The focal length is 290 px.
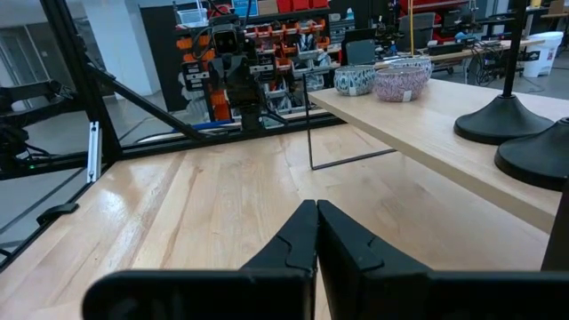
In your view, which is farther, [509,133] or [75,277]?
[75,277]

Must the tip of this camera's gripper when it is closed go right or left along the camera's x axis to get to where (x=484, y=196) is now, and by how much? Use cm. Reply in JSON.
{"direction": "right", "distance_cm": 11.2}

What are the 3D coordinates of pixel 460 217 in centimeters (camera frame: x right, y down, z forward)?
(22.8, 7.2, 37.5)

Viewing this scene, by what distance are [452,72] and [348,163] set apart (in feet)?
12.822

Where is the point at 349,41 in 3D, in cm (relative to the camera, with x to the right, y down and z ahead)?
(51.7, -99.1, 235.1)

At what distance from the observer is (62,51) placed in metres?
0.633

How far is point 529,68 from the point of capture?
3563 millimetres

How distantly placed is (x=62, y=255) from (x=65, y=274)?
0.053m

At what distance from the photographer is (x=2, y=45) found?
375.5cm

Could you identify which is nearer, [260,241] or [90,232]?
[260,241]

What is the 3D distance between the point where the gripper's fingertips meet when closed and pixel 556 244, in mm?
128

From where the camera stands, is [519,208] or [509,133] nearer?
[519,208]

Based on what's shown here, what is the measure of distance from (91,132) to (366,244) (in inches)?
31.21

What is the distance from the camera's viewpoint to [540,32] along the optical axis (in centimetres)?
356.1

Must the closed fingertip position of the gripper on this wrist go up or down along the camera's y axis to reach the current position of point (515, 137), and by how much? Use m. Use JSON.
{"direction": "up", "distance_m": 0.037}

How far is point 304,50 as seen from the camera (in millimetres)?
2362

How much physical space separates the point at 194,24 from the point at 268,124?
2481 millimetres

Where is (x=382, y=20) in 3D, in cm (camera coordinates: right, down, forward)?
(144.0, -212.2, 429.5)

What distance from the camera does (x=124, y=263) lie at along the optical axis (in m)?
0.377

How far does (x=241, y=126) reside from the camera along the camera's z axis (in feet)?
2.620

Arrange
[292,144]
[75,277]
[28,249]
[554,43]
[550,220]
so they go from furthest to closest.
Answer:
[554,43], [292,144], [28,249], [75,277], [550,220]

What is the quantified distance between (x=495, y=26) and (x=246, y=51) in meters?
3.886

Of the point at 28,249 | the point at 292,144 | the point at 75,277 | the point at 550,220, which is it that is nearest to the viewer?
the point at 550,220

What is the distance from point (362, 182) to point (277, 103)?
82.57 inches

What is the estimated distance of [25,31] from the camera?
3840mm

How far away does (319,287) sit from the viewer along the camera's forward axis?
303 millimetres

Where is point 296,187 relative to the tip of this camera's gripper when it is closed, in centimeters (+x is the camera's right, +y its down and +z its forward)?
(0.6, 2.5, 39.5)
